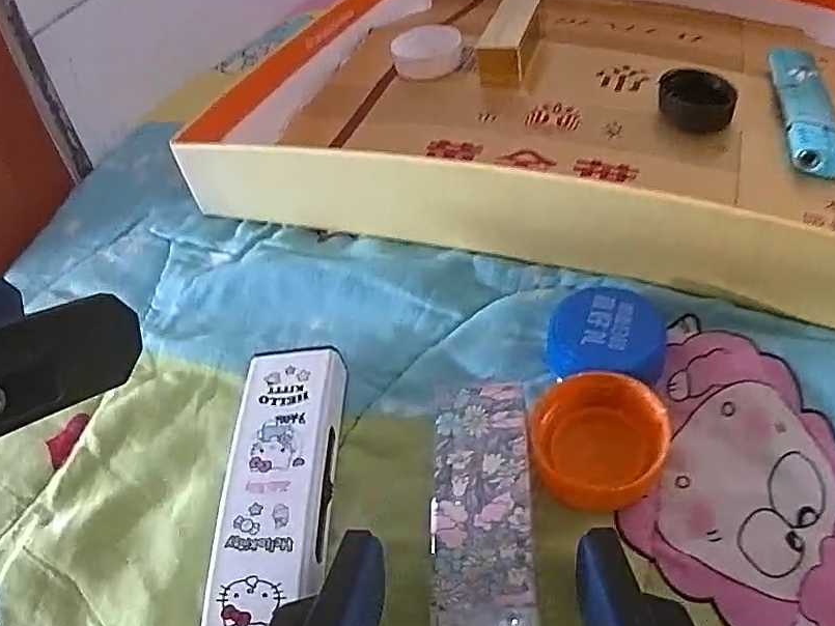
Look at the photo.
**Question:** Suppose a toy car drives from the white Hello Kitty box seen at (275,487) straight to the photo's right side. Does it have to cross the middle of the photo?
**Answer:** Yes.

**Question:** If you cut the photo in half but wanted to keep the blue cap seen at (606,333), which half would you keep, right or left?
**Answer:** Right.

